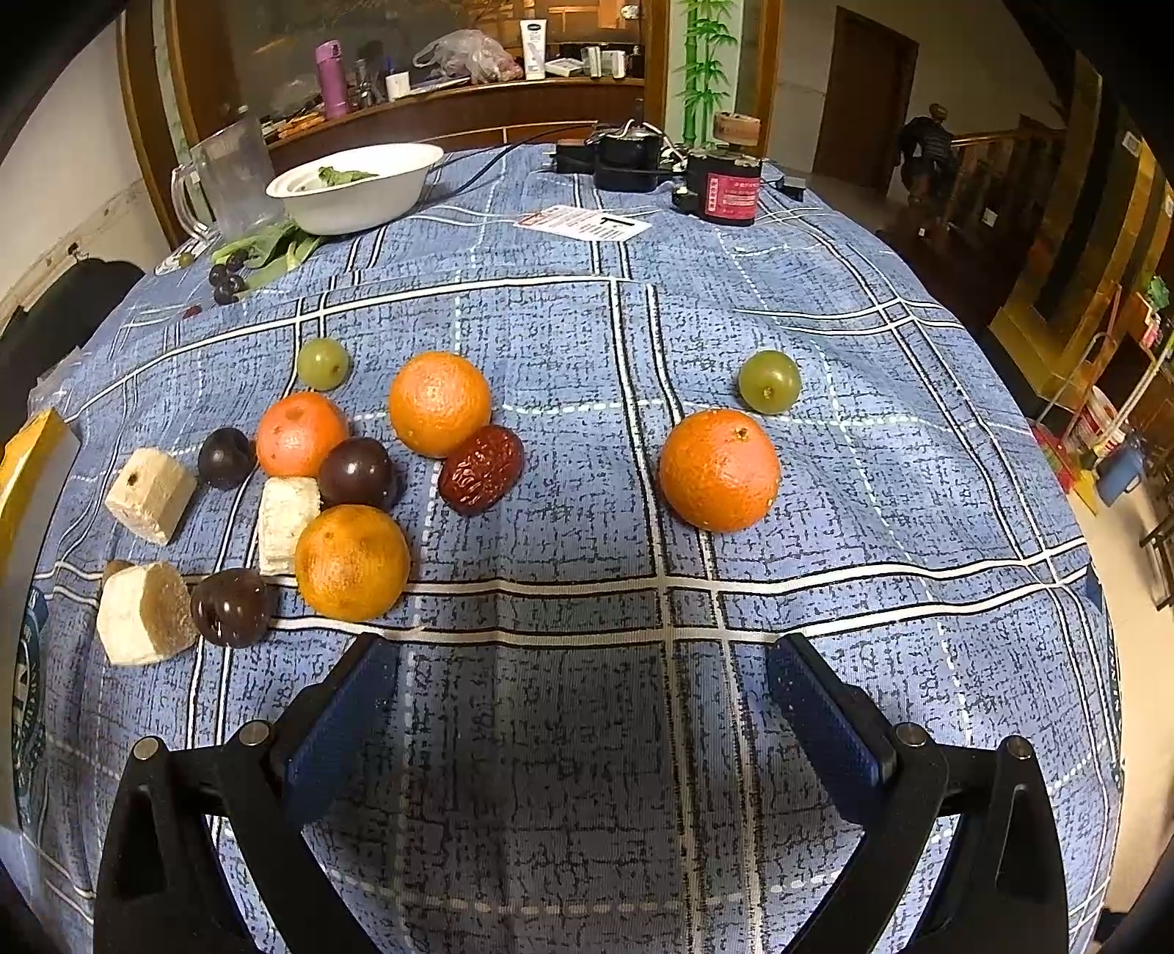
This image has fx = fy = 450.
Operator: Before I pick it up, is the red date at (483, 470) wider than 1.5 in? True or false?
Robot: false
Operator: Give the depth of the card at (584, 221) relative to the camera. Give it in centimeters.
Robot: 26.7 cm
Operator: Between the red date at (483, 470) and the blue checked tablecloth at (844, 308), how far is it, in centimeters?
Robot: 21.5 cm
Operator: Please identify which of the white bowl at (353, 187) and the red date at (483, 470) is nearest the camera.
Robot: the red date
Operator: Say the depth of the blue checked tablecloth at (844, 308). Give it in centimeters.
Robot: 20.2 cm
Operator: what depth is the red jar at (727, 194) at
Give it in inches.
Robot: 10.0 in
